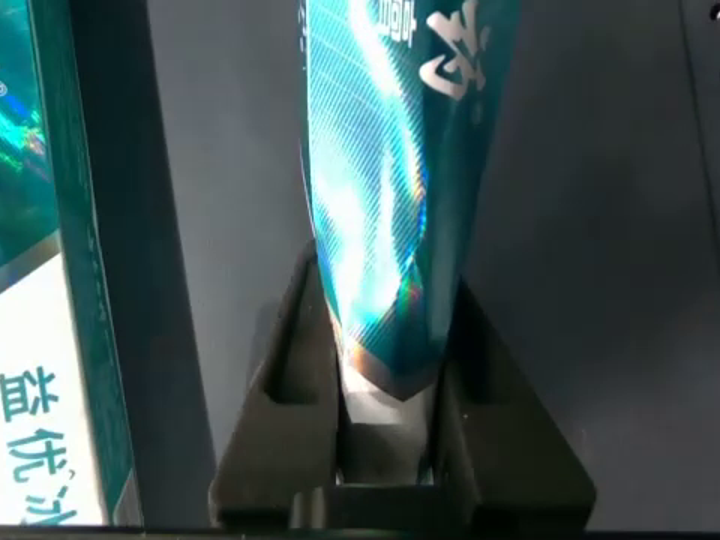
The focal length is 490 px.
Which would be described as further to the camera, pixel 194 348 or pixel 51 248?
pixel 194 348

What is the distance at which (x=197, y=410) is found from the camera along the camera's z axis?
0.158 metres

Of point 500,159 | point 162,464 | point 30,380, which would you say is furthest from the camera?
point 500,159

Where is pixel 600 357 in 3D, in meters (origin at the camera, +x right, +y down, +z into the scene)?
(0.097, 0.036, 0.202)

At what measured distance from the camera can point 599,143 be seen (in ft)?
0.677

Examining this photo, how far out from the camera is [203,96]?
161mm

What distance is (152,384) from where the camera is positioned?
0.154m

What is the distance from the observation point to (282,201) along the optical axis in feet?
0.545

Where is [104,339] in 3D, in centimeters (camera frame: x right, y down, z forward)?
(-6.8, 1.9, 12.8)

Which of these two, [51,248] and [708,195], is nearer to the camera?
[51,248]

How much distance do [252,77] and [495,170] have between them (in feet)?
0.324

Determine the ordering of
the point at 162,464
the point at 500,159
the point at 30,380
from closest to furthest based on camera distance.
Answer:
1. the point at 30,380
2. the point at 162,464
3. the point at 500,159

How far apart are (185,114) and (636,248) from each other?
0.184 m

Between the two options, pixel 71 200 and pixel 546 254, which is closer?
pixel 71 200

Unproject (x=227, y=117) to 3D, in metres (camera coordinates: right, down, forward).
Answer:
(-0.044, -0.051, 0.163)

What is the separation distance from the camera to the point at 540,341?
0.196 metres

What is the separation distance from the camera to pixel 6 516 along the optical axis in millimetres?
97

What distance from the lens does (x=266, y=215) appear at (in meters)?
0.165

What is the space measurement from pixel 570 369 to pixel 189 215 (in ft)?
0.512

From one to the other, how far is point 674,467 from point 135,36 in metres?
0.262

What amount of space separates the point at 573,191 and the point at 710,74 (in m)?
0.071

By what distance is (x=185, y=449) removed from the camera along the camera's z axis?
0.514 feet

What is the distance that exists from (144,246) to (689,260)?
213 millimetres
